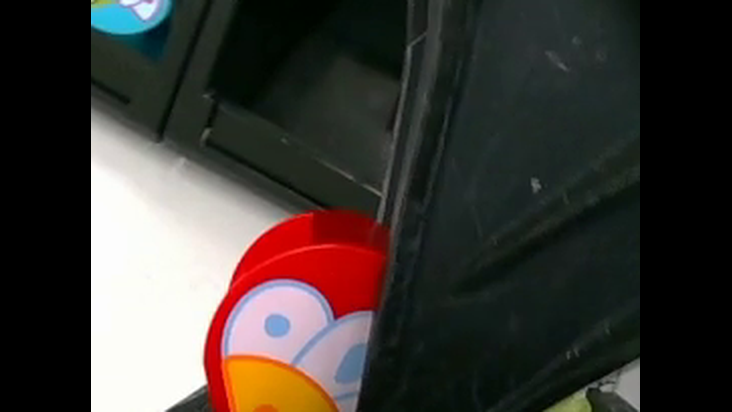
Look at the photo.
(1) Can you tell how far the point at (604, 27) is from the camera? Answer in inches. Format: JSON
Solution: {"result_in": 4.3}
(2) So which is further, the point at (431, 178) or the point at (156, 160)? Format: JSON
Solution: {"result": "point at (156, 160)"}
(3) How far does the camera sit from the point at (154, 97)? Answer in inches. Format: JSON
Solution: {"result_in": 12.7}
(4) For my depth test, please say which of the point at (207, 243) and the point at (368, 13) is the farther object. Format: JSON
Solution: {"result": "point at (368, 13)"}
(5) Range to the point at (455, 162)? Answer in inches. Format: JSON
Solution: {"result_in": 4.4}
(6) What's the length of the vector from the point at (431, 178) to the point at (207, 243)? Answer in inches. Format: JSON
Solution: {"result_in": 9.4}
